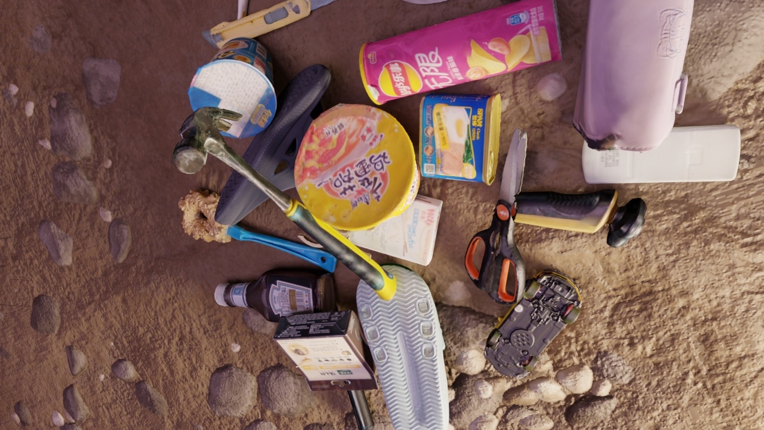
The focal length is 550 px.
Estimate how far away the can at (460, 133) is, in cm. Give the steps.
Edges: (460, 94), (460, 180)
Actual size across the line of sight ≈ 10.0 cm
Size in pixels = 180 − 94 = 86 px
Distance from the camera = focal length × actual size ÷ size in pixels = 550 × 10.0 ÷ 86 = 64.0 cm
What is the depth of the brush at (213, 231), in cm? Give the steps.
Edges: (181, 222), (336, 260)
Actual size across the line of sight ≈ 23.3 cm
Size in pixels = √((336 − 181)² + (260 − 222)²) = 160 px
Distance from the camera = focal length × actual size ÷ size in pixels = 550 × 23.3 ÷ 160 = 80.1 cm
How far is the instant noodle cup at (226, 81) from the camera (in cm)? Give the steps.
Edges: (237, 38), (236, 138)
Actual size across the line of sight ≈ 12.2 cm
Size in pixels = √((237 − 236)² + (138 − 38)²) = 100 px
Distance from the camera = focal length × actual size ÷ size in pixels = 550 × 12.2 ÷ 100 = 67.1 cm
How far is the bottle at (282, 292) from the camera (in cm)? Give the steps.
Edges: (215, 301), (333, 277)
Actual size across the line of sight ≈ 17.9 cm
Size in pixels = √((333 − 215)² + (301 − 277)²) = 120 px
Distance from the camera = focal length × actual size ÷ size in pixels = 550 × 17.9 ÷ 120 = 82.0 cm
